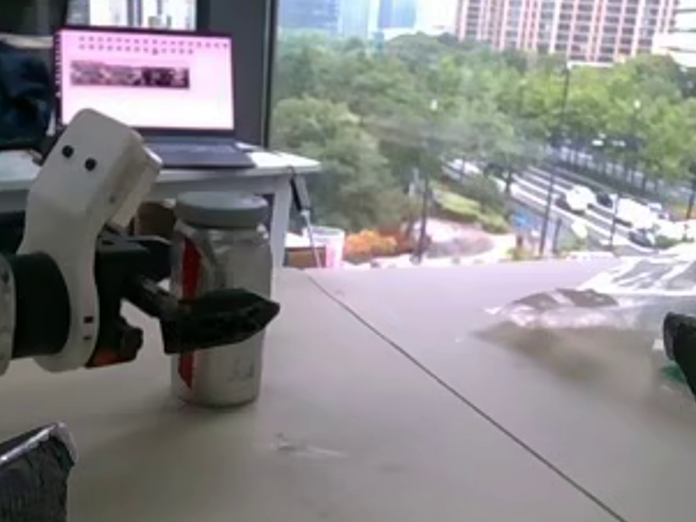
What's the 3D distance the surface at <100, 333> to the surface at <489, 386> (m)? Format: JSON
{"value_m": 0.258}
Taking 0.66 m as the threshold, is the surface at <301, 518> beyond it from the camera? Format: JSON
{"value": false}
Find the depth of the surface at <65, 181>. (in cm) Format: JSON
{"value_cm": 40.0}
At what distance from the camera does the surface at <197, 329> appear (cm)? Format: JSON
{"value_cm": 44.9}
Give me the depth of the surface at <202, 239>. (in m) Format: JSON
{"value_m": 0.487}
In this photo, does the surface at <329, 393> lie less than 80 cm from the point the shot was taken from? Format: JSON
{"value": true}
